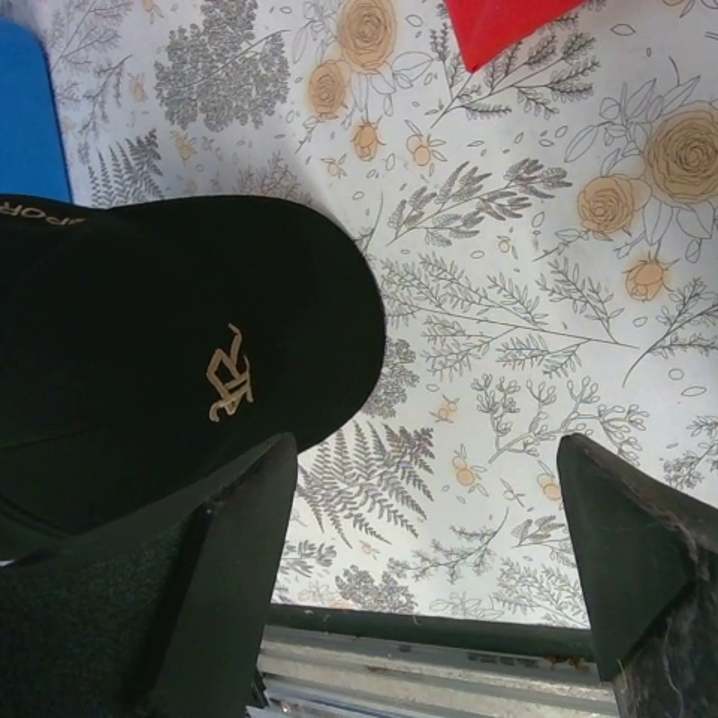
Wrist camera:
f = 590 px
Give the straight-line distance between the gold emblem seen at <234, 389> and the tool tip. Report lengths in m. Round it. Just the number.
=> 0.17
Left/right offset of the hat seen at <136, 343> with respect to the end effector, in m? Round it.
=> 0.12 left
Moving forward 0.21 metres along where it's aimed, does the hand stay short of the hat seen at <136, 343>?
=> no
